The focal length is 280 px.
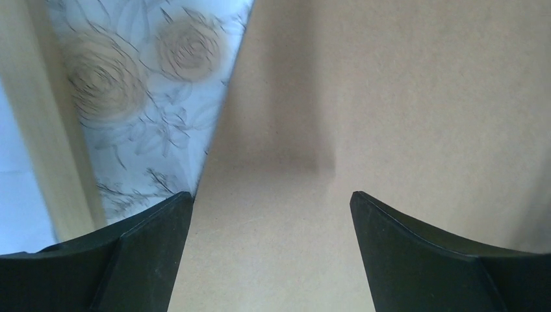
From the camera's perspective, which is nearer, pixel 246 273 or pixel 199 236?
pixel 199 236

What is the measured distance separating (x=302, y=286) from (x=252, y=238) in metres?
0.064

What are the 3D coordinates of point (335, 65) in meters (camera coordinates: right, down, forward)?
(0.030, -0.048, 0.144)

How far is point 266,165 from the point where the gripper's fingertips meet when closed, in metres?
0.017

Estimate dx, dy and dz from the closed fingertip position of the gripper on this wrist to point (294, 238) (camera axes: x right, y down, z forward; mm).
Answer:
(13, 34, 35)

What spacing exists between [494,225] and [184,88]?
268 millimetres

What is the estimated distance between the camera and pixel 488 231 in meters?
0.238

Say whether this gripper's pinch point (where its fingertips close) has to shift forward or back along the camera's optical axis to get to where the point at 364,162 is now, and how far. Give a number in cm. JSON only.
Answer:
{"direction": "forward", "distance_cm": 2.5}

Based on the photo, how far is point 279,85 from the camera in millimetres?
140

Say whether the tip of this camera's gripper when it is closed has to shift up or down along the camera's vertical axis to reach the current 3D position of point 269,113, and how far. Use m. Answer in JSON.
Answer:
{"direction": "up", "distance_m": 0.042}

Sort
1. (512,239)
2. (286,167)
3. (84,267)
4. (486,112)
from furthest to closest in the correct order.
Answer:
(512,239)
(486,112)
(286,167)
(84,267)

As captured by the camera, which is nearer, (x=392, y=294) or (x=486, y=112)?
(x=392, y=294)

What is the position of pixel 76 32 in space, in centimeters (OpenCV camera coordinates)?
(-8.0, -5.1, 11.1)

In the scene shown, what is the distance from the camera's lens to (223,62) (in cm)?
13.0

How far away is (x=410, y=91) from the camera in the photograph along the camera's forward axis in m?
0.162

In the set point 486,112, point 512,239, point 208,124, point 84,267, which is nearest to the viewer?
point 84,267

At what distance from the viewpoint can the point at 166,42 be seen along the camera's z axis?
12.0cm

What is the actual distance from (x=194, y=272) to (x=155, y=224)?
86 millimetres

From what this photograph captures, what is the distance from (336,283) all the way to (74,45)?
21.6 centimetres

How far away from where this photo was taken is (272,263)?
0.616ft

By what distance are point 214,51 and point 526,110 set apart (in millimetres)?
212

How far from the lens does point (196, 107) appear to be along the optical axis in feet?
0.442

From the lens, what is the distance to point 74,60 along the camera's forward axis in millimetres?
114

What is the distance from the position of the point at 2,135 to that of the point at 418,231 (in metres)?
0.168

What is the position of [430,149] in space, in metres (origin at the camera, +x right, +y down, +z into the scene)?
(0.102, -0.006, 0.184)

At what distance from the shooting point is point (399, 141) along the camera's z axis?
0.175m

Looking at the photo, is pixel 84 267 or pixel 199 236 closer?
pixel 84 267
